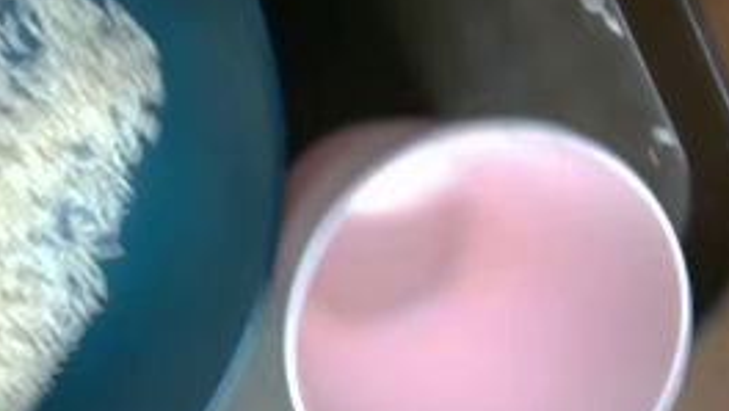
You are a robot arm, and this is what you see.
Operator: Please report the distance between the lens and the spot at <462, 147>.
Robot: 156 millimetres
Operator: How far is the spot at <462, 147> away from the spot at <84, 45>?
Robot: 102 millimetres
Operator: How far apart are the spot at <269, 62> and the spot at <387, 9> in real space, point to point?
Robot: 65 millimetres
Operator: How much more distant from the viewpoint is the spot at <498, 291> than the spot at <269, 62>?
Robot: 45 millimetres
